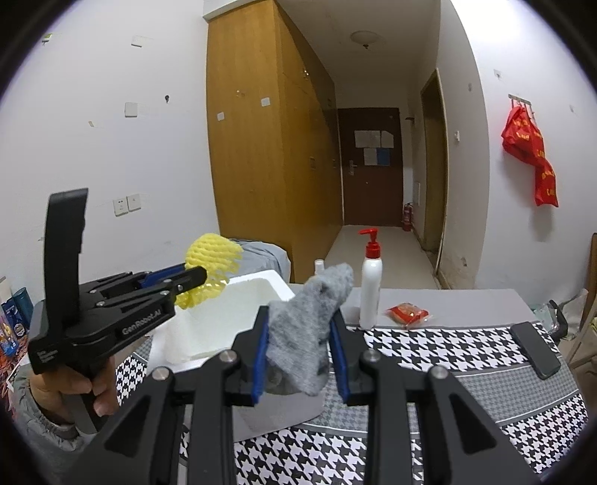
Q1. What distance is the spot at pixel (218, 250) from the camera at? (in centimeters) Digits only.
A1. 21.6

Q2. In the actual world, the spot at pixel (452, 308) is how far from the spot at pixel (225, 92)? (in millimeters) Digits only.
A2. 1769

